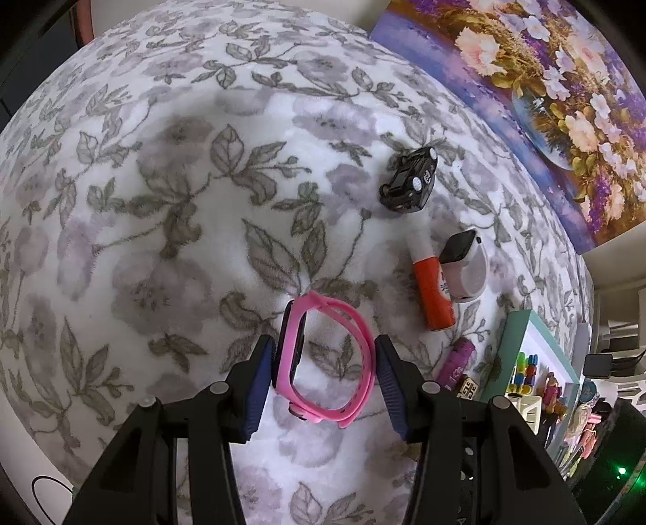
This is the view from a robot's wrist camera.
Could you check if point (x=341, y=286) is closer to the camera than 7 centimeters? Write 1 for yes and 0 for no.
0
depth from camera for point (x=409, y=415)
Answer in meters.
approximately 0.066 meters
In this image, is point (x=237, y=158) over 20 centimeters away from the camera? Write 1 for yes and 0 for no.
0
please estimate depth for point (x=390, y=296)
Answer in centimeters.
approximately 17.1 centimeters
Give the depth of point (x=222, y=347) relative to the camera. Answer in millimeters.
approximately 136 millimeters
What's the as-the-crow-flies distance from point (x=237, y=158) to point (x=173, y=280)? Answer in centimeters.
approximately 9.8 centimeters
